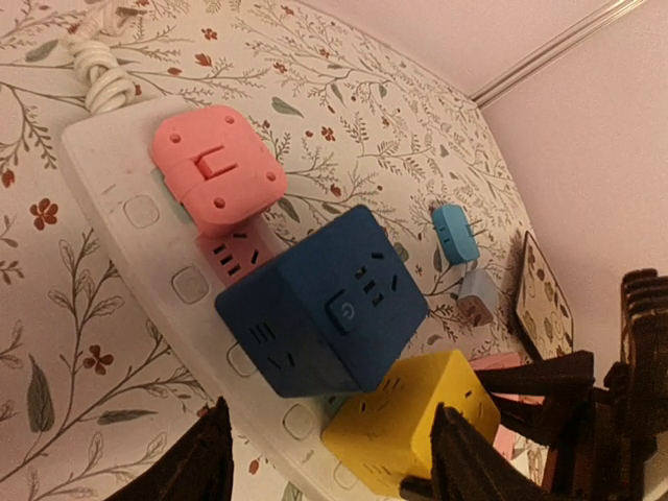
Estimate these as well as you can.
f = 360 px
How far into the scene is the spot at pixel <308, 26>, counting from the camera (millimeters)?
370

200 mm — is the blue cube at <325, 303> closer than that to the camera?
Yes.

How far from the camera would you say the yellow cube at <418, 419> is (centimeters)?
12.8

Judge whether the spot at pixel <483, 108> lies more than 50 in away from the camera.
No.

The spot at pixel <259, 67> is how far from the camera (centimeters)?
28.5

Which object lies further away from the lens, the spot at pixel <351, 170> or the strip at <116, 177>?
spot at pixel <351, 170>

